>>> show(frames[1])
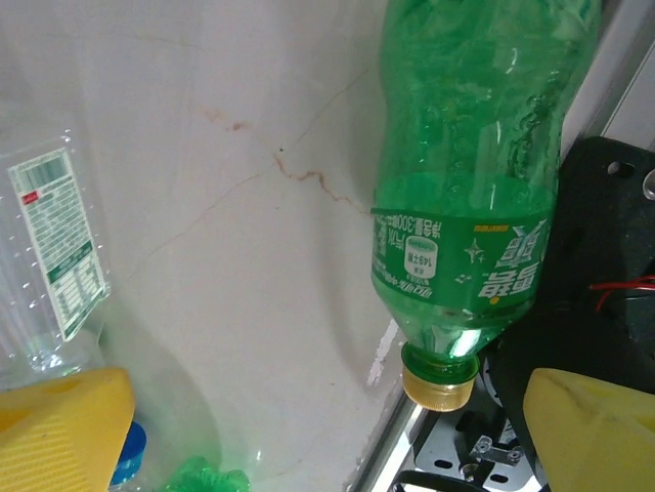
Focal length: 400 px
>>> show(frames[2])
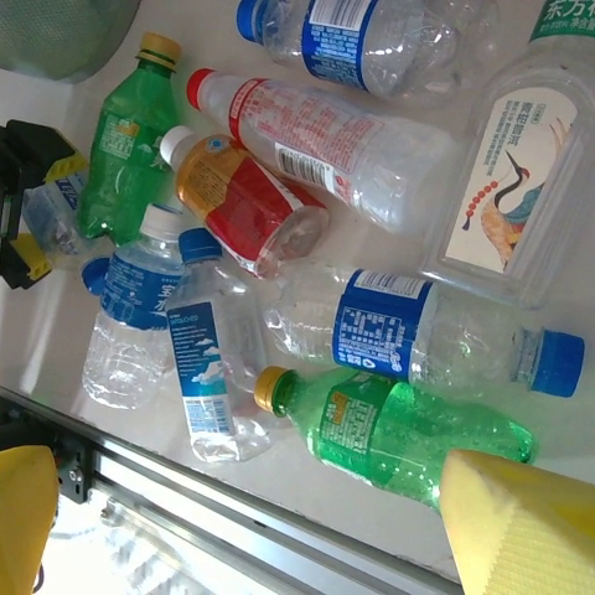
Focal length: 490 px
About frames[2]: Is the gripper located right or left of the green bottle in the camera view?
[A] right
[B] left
[A] right
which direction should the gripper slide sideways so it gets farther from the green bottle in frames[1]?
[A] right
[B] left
[B] left
